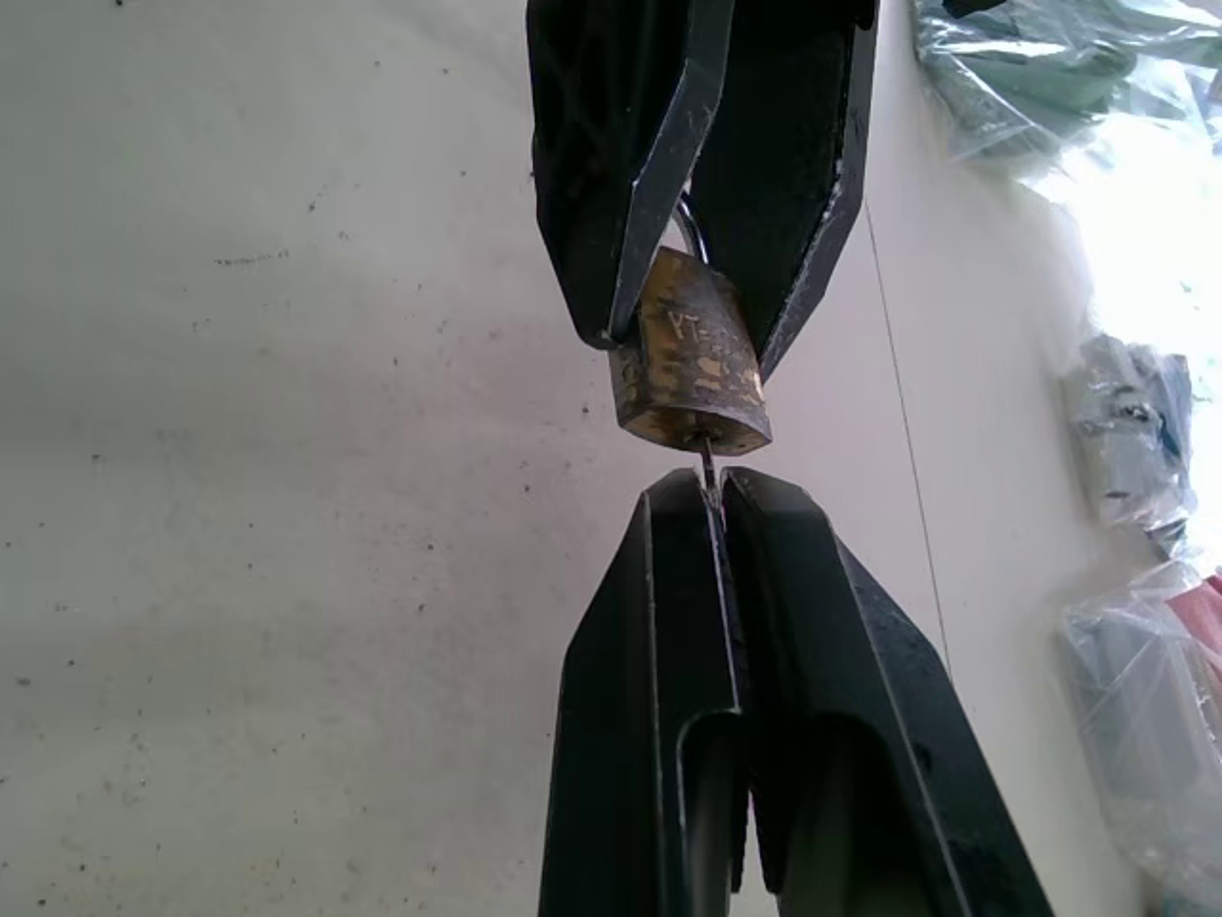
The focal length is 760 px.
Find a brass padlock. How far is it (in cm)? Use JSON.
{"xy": [684, 371], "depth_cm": 9.2}
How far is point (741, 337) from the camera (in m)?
0.101
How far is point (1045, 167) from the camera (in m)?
0.459
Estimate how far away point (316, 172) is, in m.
0.160
